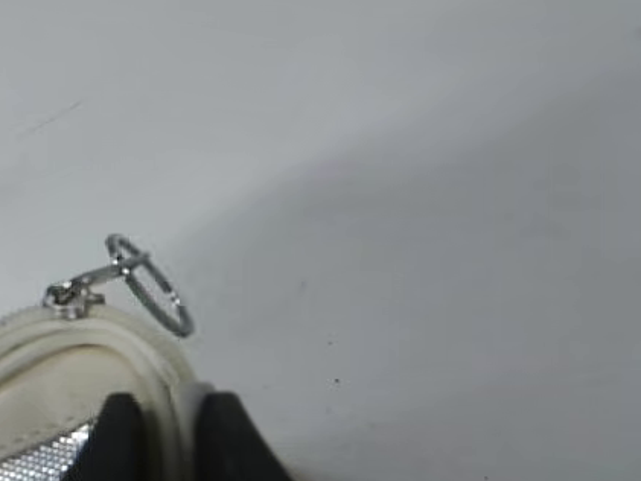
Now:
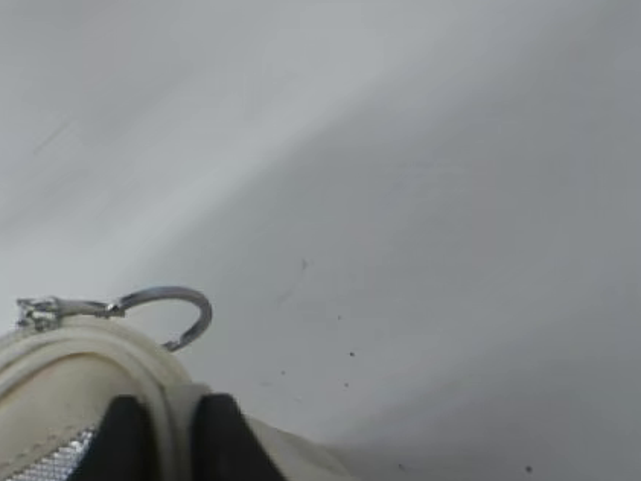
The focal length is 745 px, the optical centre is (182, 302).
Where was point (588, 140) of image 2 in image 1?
[598, 225]
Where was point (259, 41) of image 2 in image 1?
[294, 63]
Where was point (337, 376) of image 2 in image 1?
[318, 408]
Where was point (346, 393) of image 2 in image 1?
[324, 426]
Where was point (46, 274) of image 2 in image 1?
[38, 251]
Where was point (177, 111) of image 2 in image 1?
[200, 115]
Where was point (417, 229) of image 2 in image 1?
[421, 278]
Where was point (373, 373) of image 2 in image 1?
[355, 411]
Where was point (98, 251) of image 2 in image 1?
[96, 239]
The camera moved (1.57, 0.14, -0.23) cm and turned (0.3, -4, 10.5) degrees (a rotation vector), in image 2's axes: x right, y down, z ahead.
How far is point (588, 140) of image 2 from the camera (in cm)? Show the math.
Same point in image 1: (598, 225)
Lens distortion: small
Corrected for the turn = (598, 225) rotated by (-0.3, 4, -10.5) degrees = (647, 143)
Disparity in x = 647 − 588 = 59 px
Pixels from centre = 647 − 182 = 465 px
Depth = (focal length × move right − pixels from centre × move ahead) ÷ disparity = (745 × 1.57 − 465 × (-0.23)) ÷ 59 = (1169.65 − (-106.95)) ÷ 59 = 1276.6 ÷ 59 = 21.6 cm
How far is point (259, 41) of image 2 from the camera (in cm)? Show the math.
Same point in image 1: (294, 63)
Lens distortion: small
Corrected for the turn = (294, 63) rotated by (-0.3, 4, -10.5) degrees = (301, 43)
Disparity in x = 301 − 259 = 42 px
Pixels from centre = 301 − 182 = 119 px
Depth = (focal length × move right − pixels from centre × move ahead) ÷ disparity = (745 × 1.57 − 119 × (-0.23)) ÷ 42 = (1169.65 − (-27.37)) ÷ 42 = 1197.02 ÷ 42 = 28.5 cm
